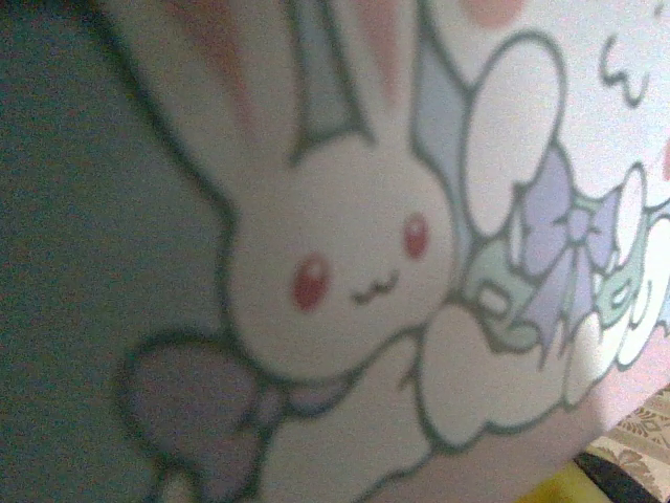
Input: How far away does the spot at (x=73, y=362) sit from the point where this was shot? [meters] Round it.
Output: 0.02m
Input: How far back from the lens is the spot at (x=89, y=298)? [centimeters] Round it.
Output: 2cm
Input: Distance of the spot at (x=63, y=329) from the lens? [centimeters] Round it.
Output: 2cm
